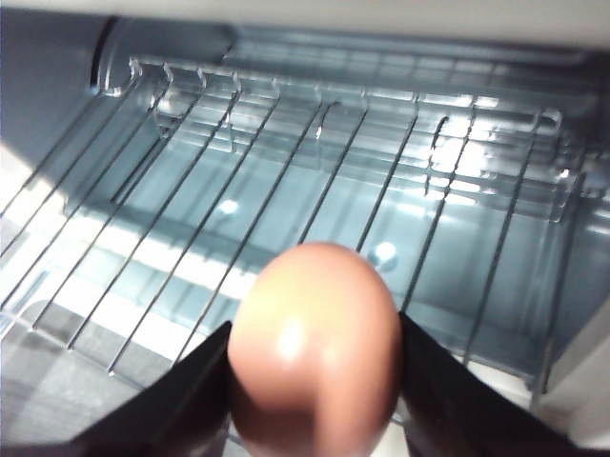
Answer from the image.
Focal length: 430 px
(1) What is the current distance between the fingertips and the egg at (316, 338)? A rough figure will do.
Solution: 4 centimeters
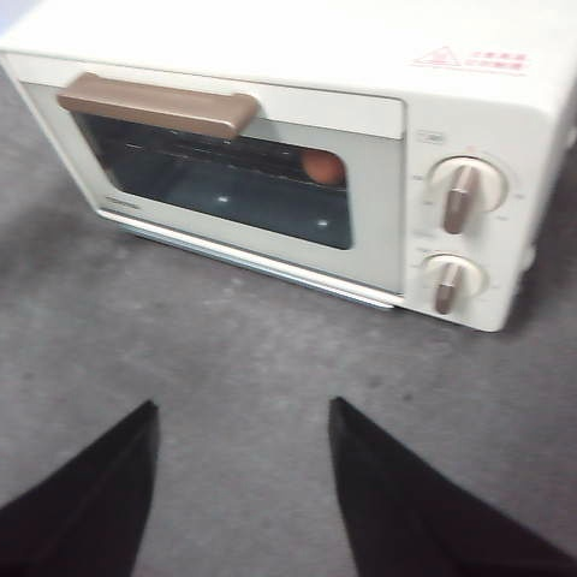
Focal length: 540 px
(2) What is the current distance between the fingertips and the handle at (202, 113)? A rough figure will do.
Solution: 21 centimeters
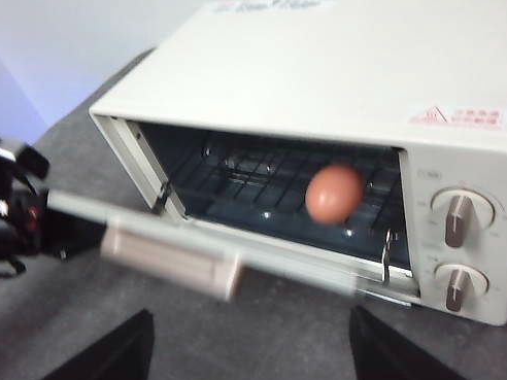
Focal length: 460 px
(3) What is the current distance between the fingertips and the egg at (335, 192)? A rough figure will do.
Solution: 25 centimeters
